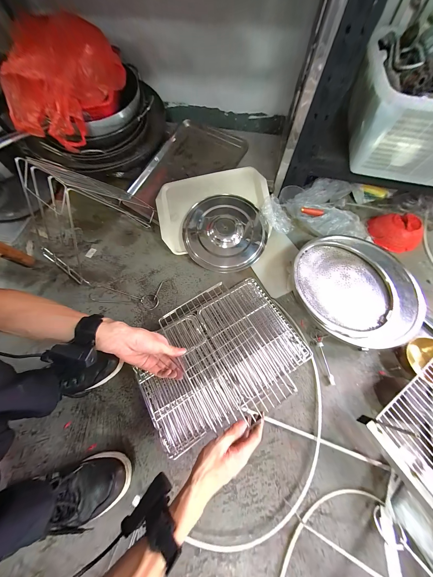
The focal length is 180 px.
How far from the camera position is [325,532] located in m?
0.383

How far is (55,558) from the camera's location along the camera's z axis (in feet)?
1.213

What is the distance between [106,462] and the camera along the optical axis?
0.402 metres

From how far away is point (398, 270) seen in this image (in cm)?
59.9

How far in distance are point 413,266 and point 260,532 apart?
0.917 m

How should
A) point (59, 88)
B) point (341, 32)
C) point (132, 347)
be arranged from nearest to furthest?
point (132, 347) < point (341, 32) < point (59, 88)

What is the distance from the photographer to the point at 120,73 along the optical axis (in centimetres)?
58.8

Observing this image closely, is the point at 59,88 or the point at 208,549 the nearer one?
the point at 208,549

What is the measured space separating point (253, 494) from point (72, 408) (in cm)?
48.6

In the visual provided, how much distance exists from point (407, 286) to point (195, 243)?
0.707 meters

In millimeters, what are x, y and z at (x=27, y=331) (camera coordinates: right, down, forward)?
(-333, 76, 322)

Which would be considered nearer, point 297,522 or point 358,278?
point 297,522

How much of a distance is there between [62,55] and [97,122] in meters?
0.158

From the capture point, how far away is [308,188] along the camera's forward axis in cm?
73.2

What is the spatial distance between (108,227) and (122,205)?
105 millimetres

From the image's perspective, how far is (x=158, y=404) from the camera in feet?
1.389

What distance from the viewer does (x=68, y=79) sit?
1.784 feet

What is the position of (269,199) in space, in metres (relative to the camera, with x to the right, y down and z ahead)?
(0.198, -0.329, 0.678)

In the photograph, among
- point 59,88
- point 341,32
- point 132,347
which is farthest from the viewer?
point 59,88

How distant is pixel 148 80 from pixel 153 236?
0.864 m

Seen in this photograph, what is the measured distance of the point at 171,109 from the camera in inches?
39.89

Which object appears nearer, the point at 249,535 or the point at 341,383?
the point at 249,535

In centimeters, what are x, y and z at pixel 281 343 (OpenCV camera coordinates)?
(16.7, 14.2, 46.8)
